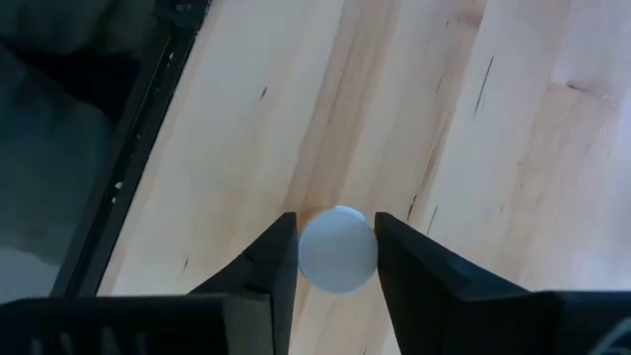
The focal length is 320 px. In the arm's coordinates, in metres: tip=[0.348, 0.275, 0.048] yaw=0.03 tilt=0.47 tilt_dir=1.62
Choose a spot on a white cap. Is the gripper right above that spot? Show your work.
White cap: pixel (338, 241)
Going straight down, the gripper lands at: (344, 232)
Offset right in the image: about -0.003 m
Offset up in the image: about -0.002 m
Image right, in the arm's axes = (cos(yaw), sin(yaw)) = (cos(0.03), sin(0.03)) = (1.000, 0.030)
Image up, in the arm's axes = (-sin(yaw), cos(yaw)) = (-0.030, 1.000)
Move = offset right * image right + offset up * image up = -0.003 * (1.000, 0.030) + (-0.002) * (-0.030, 1.000) = (-0.003, -0.002) m
Goal = tip + move = (0.348, 0.275) + (-0.003, -0.002) = (0.345, 0.273) m
Distance to move = sqrt((-0.003)^2 + (-0.002)^2) = 0.004 m
Lined up (within 0.02 m)? 0.004 < 0.02, so yes
